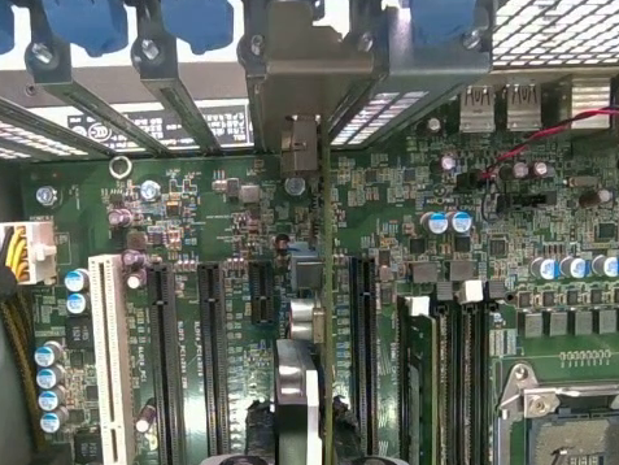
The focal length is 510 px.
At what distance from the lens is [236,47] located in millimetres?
98

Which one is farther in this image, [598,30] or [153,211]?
[153,211]

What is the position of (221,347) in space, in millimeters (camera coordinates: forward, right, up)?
(207, -37, -48)

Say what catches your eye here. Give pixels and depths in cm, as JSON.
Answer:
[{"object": "motherboard", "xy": [587, 209], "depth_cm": 22.0}, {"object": "gpu", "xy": [299, 430], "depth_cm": 13.2}]

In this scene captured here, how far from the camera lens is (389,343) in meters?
0.213

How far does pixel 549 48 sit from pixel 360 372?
133 millimetres

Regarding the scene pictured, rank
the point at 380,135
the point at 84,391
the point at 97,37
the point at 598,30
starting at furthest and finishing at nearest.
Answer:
the point at 84,391, the point at 380,135, the point at 598,30, the point at 97,37

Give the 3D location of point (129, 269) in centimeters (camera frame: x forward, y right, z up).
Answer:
(19.8, -7.2, -1.5)

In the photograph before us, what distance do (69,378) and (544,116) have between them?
0.707 ft

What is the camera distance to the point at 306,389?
136 millimetres

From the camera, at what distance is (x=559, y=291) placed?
219 mm

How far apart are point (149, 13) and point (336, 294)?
13.9cm

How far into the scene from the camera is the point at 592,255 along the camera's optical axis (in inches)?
8.66

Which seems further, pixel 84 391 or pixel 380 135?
pixel 84 391

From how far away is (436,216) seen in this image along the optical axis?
8.21 inches

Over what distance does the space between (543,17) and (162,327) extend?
166 millimetres

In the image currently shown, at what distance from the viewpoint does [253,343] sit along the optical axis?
20.9 centimetres

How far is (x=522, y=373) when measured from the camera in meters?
0.218
